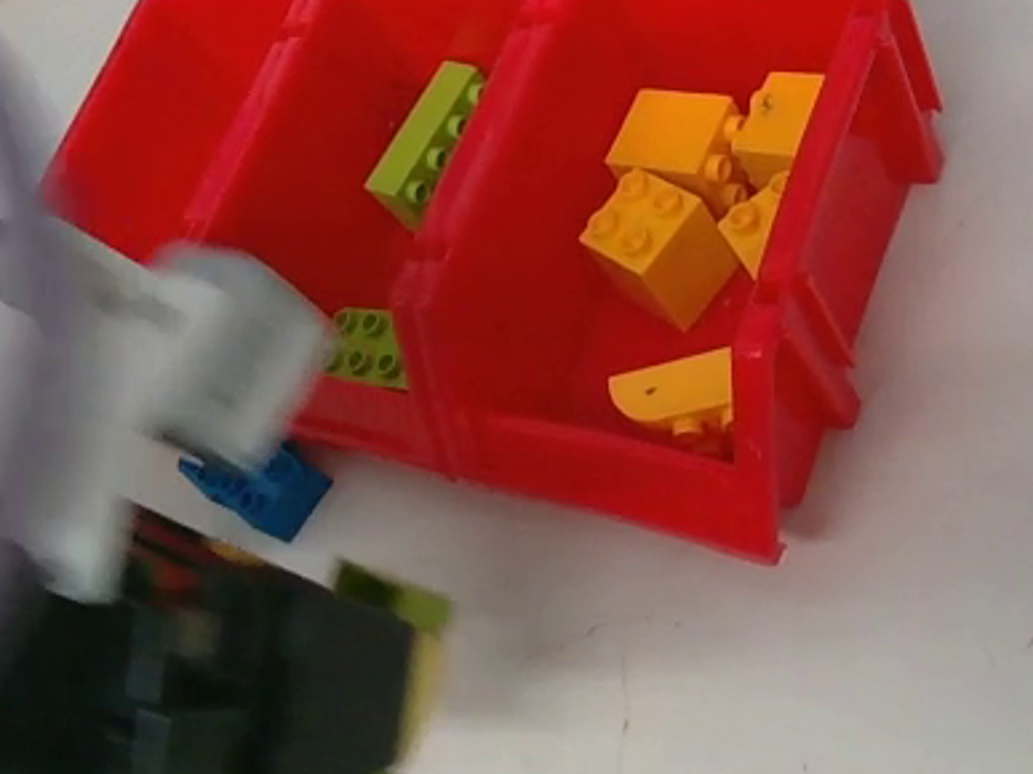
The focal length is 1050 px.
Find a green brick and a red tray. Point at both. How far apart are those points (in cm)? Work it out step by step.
Green brick: pixel (407, 174), depth ≈ 41.2 cm
Red tray: pixel (553, 22), depth ≈ 33.6 cm
Gap across the image ≈ 7.0 cm
Depth gap = 41.2 − 33.6 = 7.6 cm
Distance = √(gap across the image² + depth gap²) = √(7.0² + 7.6²) = 10.3 cm
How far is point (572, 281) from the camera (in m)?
0.367
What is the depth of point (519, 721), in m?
0.345
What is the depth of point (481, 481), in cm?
34.6
